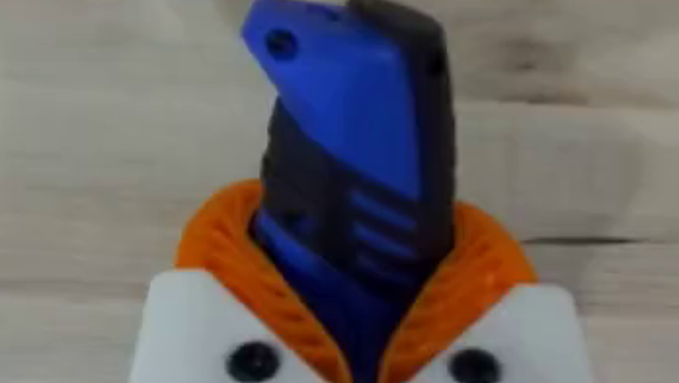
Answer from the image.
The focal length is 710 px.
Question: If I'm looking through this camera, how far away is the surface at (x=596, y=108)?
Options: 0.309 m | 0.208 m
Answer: 0.309 m

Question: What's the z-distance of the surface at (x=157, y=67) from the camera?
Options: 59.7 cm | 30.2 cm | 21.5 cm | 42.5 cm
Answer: 30.2 cm

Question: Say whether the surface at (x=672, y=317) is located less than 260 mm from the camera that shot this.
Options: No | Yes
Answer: No

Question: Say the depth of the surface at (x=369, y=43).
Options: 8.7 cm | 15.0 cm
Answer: 15.0 cm

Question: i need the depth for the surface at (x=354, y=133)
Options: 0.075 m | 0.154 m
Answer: 0.154 m

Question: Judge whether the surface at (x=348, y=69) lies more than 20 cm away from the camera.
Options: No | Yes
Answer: No

